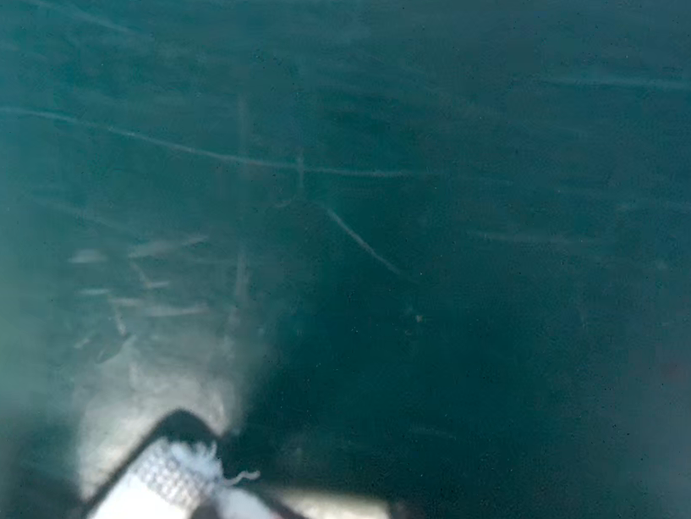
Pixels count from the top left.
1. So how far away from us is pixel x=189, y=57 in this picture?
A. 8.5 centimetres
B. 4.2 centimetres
A
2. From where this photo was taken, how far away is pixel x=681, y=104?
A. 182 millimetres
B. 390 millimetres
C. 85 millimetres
C
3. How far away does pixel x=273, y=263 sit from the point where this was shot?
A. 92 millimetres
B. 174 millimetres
A
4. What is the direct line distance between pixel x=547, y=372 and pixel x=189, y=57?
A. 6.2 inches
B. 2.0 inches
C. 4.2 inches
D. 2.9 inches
D
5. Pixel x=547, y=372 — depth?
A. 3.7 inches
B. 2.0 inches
A
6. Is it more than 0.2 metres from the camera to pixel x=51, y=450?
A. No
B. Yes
A
